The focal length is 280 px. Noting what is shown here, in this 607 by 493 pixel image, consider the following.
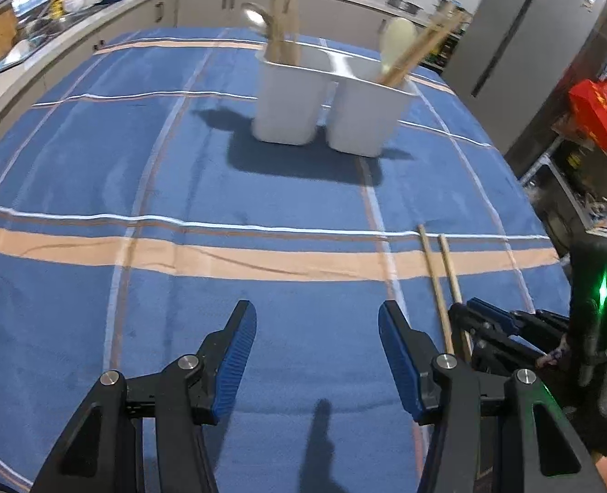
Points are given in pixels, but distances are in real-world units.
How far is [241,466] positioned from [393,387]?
0.12m

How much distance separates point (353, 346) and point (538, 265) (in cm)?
29.6

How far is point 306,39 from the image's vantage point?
497 mm

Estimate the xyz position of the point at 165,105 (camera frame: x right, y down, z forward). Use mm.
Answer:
(-174, -171, 286)

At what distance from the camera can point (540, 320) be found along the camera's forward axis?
0.16 m

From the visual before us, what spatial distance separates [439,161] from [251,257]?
0.936 ft

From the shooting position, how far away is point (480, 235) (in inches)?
11.06

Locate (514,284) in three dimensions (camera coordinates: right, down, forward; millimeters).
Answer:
(239, 47, 254)

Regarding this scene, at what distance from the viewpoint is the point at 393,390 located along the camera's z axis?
0.18 meters

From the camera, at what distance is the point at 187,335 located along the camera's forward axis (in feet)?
0.56

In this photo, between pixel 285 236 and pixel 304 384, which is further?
pixel 285 236

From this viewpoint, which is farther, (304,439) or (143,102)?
(143,102)

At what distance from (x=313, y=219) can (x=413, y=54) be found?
21.6 centimetres

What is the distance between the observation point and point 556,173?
1.07 m

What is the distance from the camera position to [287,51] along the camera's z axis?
23.5cm

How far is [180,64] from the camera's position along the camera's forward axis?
349 millimetres

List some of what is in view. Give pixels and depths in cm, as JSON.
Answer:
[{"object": "white two-compartment holder", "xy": [334, 107], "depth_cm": 25.2}, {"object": "desk", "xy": [91, 185], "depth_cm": 20.9}]

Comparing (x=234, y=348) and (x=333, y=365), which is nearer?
(x=234, y=348)
